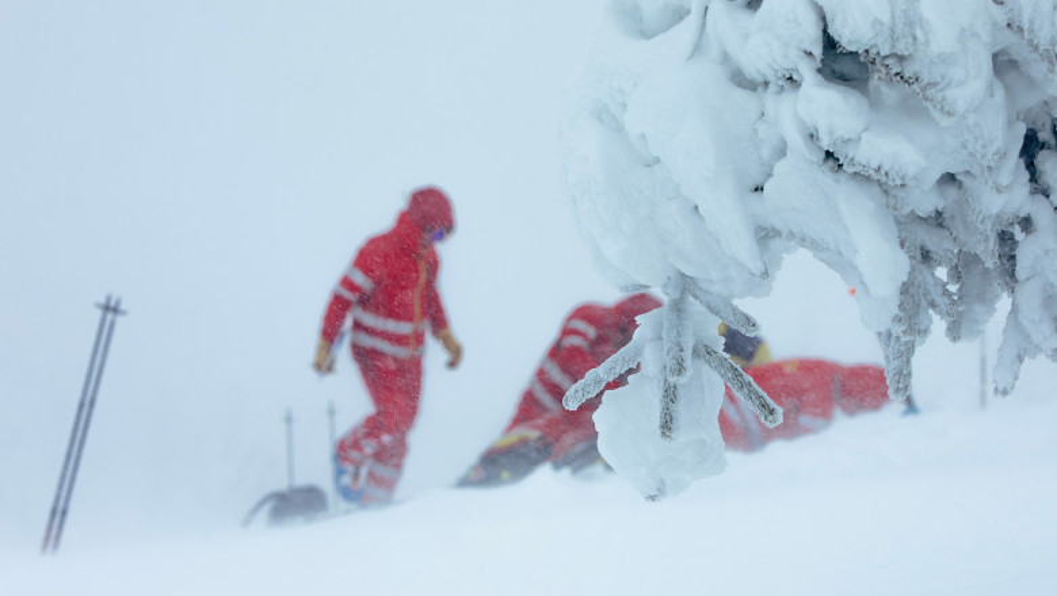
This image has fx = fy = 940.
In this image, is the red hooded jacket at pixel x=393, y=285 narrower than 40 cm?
No.
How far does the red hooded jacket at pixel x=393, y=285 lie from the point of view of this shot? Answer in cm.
Close to 450.5 cm.
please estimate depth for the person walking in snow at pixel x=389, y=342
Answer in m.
4.557 m.
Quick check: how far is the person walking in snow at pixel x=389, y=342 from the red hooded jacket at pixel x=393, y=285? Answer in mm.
They're about 282 mm apart.
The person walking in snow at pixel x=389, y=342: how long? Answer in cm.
154.7 cm end to end.
